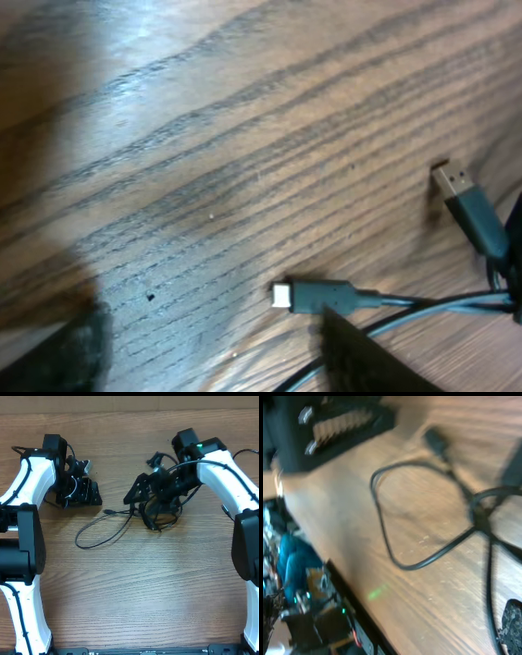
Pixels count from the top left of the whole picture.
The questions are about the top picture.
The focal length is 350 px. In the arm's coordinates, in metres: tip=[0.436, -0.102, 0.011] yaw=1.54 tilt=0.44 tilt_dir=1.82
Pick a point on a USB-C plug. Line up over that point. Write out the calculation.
USB-C plug: pixel (313, 294)
Going straight down, the gripper lands at: (189, 286)
Error right in the image ≈ 0.047 m
Error up in the image ≈ -0.014 m
Image right, in the arm's axes = (cos(yaw), sin(yaw)) = (cos(1.54), sin(1.54)) = (0.031, 1.000)
Image up, in the arm's axes = (-sin(yaw), cos(yaw)) = (-1.000, 0.031)
Move = error right × image right + error up × image up = 0.047 × (0.031, 1.000) + (-0.014) × (-1.000, 0.031) = (0.015, 0.047) m
New position = tip + move = (0.436, -0.102) + (0.015, 0.047) = (0.451, -0.055) m
Length of the move = √(0.015² + 0.047²) = 0.049 m
Lined up to begin with (within 0.02 m)? 0.049 ≥ 0.02, so no
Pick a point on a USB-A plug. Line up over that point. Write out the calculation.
USB-A plug: pixel (466, 198)
Going straight down, the gripper lands at: (189, 286)
Error right in the image ≈ 0.114 m
Error up in the image ≈ 0.018 m
Image right, in the arm's axes = (cos(yaw), sin(yaw)) = (cos(1.54), sin(1.54)) = (0.031, 1.000)
Image up, in the arm's axes = (-sin(yaw), cos(yaw)) = (-1.000, 0.031)
Move = error right × image right + error up × image up = 0.114 × (0.031, 1.000) + 0.018 × (-1.000, 0.031) = (-0.014, 0.115) m
New position = tip + move = (0.436, -0.102) + (-0.014, 0.115) = (0.422, 0.013) m
Length of the move = √((-0.014)² + 0.115²) = 0.116 m
Lined up to begin with (within 0.02 m)? 0.116 ≥ 0.02, so no
